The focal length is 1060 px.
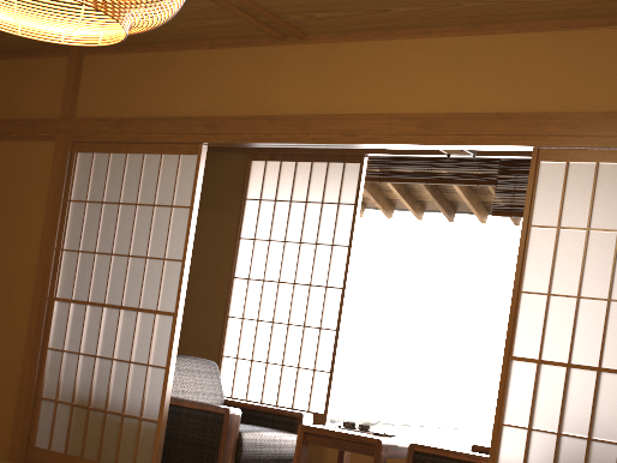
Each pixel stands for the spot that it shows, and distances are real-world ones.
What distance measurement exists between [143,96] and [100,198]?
4072 mm

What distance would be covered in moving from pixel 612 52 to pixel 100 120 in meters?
2.98

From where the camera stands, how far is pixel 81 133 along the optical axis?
250 inches

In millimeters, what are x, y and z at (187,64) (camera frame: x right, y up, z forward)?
(-664, 914, 5980)

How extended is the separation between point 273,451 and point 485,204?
3.20m

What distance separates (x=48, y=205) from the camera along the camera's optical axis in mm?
6391

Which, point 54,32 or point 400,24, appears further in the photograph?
point 400,24

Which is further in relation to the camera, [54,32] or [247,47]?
[247,47]

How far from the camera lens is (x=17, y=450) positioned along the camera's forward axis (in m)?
6.20

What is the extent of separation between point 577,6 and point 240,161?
12.0 ft

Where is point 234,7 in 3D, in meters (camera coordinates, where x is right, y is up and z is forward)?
(-0.36, 1.07, 5.26)

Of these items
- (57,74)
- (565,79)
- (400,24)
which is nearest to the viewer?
(565,79)

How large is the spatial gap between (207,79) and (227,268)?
2146 millimetres

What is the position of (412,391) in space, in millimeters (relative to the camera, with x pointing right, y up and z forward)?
(1330, -2049, 13500)

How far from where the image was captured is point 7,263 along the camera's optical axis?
652 cm

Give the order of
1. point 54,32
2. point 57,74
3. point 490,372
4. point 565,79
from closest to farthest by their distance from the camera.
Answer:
point 54,32 → point 565,79 → point 57,74 → point 490,372

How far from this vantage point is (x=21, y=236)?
6.50 m

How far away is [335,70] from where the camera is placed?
5.42 meters

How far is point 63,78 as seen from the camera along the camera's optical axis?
6515 mm

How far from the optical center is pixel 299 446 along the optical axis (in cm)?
579

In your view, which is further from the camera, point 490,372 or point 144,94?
point 490,372

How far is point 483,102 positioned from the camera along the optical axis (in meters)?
4.94

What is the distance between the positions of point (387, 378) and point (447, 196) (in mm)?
5622
